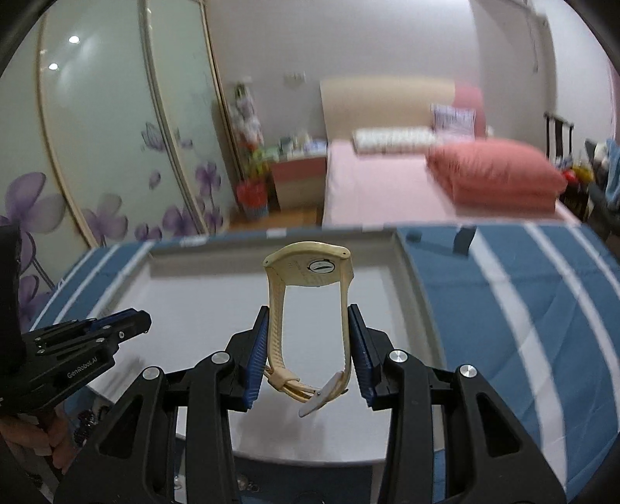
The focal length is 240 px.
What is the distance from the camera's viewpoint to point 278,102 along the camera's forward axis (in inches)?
69.58

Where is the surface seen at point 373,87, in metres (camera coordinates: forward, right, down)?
(1.559, 0.511, -1.327)

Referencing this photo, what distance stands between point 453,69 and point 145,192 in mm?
2507

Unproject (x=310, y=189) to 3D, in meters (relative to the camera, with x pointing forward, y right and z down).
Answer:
(1.860, 0.005, -0.498)

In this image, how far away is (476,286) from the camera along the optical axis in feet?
0.637

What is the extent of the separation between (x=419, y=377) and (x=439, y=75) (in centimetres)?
231.5

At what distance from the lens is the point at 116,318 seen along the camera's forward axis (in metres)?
0.132

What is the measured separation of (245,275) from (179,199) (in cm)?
140.0

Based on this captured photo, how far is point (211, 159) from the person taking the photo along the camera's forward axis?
5.548 ft

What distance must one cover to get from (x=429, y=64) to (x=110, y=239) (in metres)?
2.533

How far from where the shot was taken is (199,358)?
17.9 centimetres

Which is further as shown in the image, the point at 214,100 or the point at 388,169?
the point at 214,100

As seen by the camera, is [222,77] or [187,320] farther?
[222,77]

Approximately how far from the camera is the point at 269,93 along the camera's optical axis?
1.722 m

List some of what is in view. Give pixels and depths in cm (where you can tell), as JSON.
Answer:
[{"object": "cream wristwatch", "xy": [310, 306], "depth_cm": 21.3}, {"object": "floral wardrobe", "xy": [97, 155]}]

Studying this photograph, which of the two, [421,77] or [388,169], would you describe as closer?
[388,169]

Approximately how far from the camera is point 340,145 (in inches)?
71.14

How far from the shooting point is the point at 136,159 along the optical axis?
97.1 centimetres
